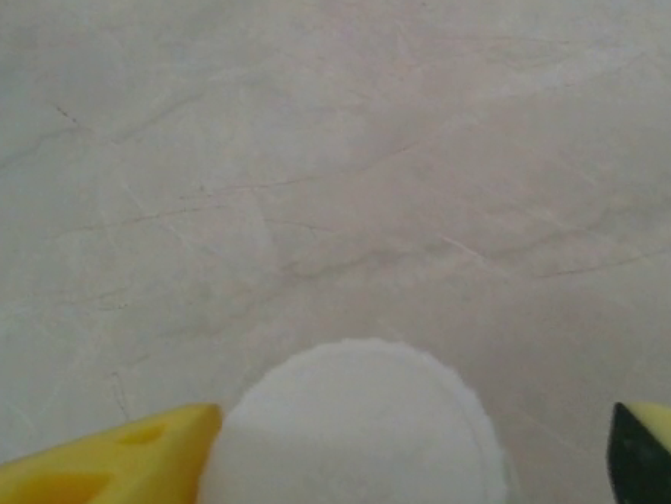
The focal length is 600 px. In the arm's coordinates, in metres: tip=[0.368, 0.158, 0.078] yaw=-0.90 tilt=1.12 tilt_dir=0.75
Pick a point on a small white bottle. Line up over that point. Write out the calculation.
Small white bottle: at (350, 466)
Where the gripper would land: (419, 434)
Offset right in the image ≈ -0.005 m
Offset up in the image ≈ -0.009 m
Image right, in the arm's axes = (cos(yaw), sin(yaw)) = (cos(-0.90), sin(-0.90)) = (0.622, -0.783)
Image up, in the arm's axes = (-sin(yaw), cos(yaw)) = (0.783, 0.622)
Move = offset right × image right + offset up × image up = -0.005 × (0.622, -0.783) + (-0.009) × (0.783, 0.622) = (-0.010, -0.002) m
Target = tip + move = (0.368, 0.158) + (-0.010, -0.002) = (0.358, 0.156) m
Distance to move = √((-0.010)² + (-0.002)²) = 0.010 m
Lined up before moving (within 0.02 m)? 0.010 < 0.02, so yes
